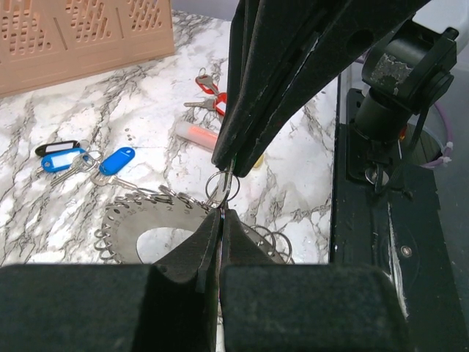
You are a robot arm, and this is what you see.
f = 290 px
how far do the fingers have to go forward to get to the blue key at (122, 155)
16.1 cm.

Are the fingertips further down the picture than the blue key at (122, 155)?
Yes.

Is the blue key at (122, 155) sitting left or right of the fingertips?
Left.

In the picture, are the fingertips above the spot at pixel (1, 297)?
Yes.

